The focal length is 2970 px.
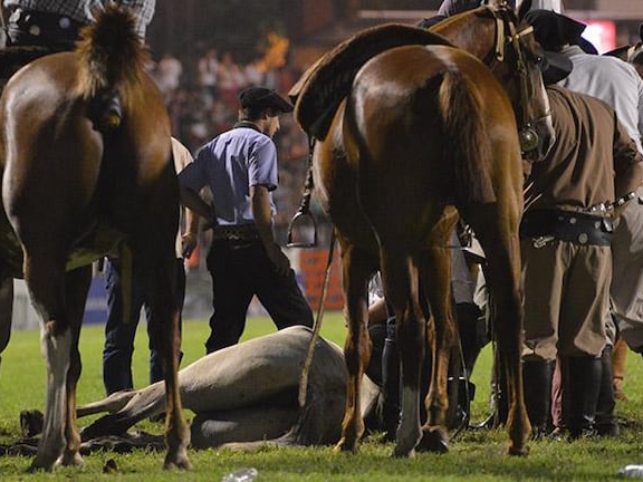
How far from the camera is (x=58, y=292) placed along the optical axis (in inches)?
527

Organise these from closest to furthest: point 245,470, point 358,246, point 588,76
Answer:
point 245,470
point 358,246
point 588,76

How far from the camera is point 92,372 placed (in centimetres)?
3319

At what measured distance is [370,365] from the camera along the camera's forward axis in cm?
1813

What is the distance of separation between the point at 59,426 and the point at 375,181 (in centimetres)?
193

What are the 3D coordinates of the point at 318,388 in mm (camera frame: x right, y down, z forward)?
(-16, 848, 17001)

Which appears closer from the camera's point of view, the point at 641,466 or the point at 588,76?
the point at 641,466

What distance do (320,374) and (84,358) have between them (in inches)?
801

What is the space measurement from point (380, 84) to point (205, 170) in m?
7.81

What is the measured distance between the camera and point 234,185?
70.9ft

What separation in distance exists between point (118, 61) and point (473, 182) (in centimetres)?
172

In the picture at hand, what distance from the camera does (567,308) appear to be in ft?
56.5

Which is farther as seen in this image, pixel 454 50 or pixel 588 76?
pixel 588 76

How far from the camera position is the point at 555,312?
55.4 ft

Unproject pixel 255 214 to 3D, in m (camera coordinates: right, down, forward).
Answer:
(-0.47, -0.19, 21.09)

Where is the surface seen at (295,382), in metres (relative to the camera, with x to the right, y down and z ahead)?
(-0.15, 0.82, 17.19)

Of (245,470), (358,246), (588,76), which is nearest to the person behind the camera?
(245,470)

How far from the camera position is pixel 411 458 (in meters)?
14.3

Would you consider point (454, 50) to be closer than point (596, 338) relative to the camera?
Yes

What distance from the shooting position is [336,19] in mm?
70759

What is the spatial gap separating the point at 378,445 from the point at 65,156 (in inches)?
157

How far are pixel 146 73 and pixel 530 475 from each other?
9.12 feet

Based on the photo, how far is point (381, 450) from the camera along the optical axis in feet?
52.2
